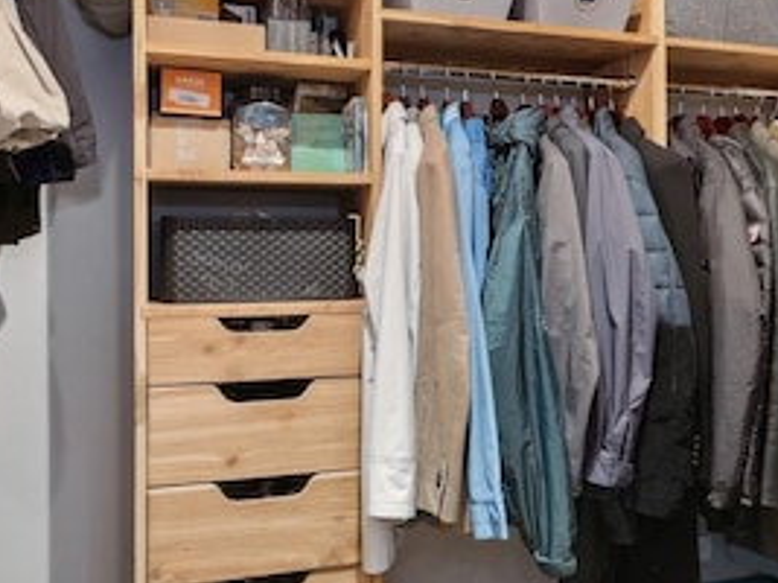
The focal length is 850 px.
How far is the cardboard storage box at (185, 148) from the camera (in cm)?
162.0
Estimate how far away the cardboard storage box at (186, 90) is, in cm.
162.5
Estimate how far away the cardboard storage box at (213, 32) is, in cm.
161.1
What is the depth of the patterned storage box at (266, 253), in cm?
162.8
